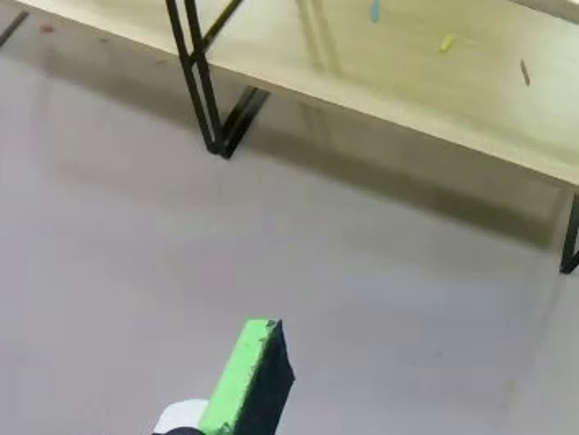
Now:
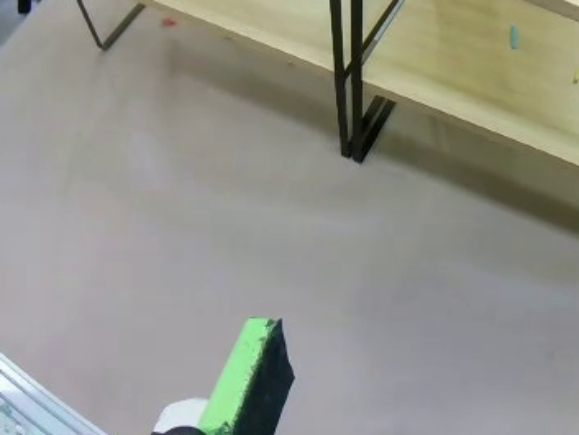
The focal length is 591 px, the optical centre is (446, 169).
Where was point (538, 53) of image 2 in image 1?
[403, 26]
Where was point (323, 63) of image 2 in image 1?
[172, 48]
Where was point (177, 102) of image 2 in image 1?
[52, 109]
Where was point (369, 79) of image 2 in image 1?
[216, 61]
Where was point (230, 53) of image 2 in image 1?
[105, 56]
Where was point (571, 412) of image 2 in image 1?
[467, 418]
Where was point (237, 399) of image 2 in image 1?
on the gripper
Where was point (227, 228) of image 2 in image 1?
[95, 235]
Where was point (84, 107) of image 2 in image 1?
out of view
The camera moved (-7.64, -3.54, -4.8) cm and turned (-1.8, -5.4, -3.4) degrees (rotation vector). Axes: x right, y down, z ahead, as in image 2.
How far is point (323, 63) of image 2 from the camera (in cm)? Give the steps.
Same point in image 1: (172, 48)
Lens distortion: too large to triangulate
Depth by eye ~ 56.6 cm
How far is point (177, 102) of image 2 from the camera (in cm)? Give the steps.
Same point in image 1: (52, 109)
Lens distortion: too large to triangulate
Depth by eye ~ 70.6 cm
